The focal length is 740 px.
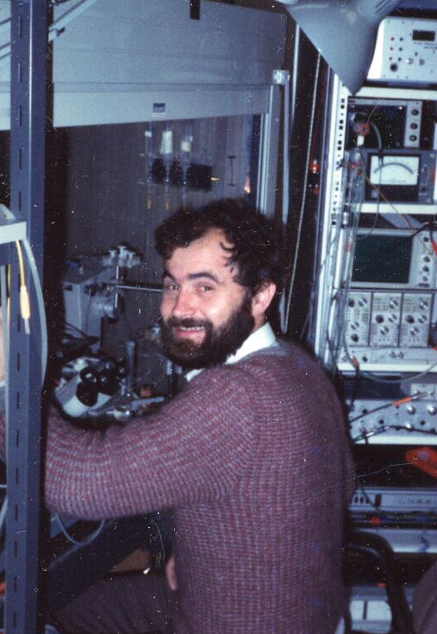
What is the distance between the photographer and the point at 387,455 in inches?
99.5

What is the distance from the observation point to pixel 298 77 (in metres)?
2.33

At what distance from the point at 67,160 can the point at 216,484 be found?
136cm

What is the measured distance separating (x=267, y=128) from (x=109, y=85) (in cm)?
88

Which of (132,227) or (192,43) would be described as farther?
(132,227)

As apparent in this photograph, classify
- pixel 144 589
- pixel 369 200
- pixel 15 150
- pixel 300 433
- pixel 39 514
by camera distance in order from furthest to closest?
pixel 369 200
pixel 144 589
pixel 300 433
pixel 39 514
pixel 15 150

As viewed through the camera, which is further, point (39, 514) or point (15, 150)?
point (39, 514)

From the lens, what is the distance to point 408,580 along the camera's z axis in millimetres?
2389

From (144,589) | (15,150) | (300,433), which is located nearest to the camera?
(15,150)

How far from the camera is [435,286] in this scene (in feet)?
7.59

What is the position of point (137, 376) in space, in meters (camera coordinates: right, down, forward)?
(-0.24, 0.17, 2.19)

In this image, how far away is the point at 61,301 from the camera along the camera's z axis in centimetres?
206

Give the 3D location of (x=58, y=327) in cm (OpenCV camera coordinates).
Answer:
(-44, 3, 205)

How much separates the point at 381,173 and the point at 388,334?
50 cm

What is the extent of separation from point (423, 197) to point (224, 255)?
88 cm

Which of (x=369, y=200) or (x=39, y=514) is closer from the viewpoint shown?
(x=39, y=514)

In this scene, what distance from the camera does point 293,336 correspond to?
2478mm

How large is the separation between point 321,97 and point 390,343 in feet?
2.64

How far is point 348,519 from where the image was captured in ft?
7.87

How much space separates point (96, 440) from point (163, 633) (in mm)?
582

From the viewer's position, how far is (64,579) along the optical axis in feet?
4.84

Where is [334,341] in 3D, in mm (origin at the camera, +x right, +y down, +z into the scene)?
(360, 76, 2300)

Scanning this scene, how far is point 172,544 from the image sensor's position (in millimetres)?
1994
